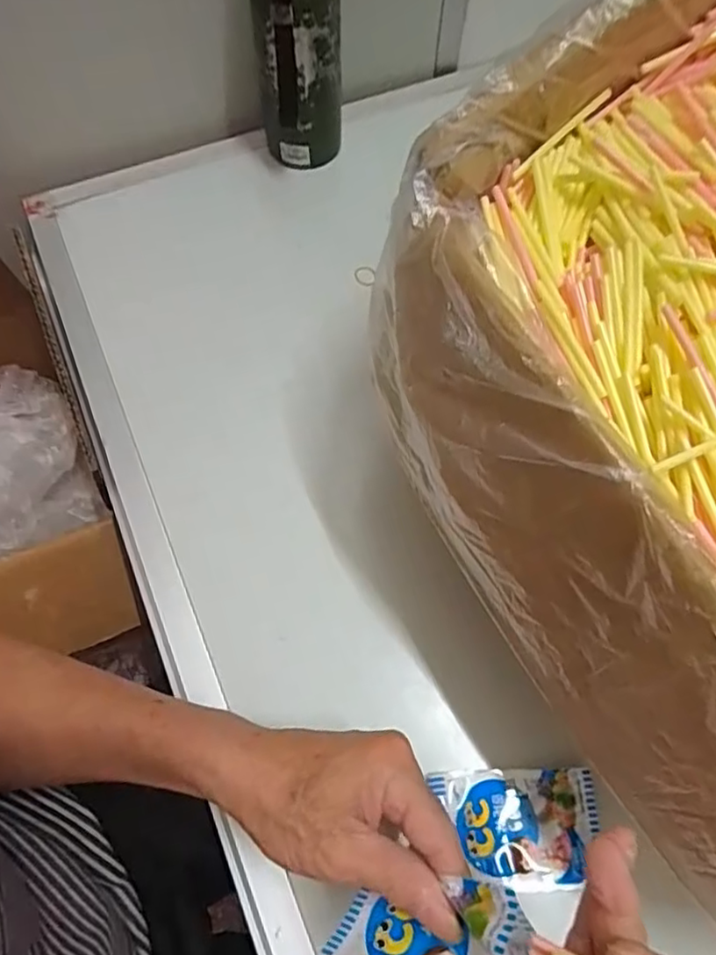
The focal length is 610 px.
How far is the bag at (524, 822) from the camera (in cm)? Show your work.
Opposite edges: (429, 788), (594, 788)
True size ~ 10.6 cm
Size in pixels = 594 - 429 = 165 px
Depth = focal length * true size / size in pixels = 610 * 10.6 / 165 = 39.2 cm
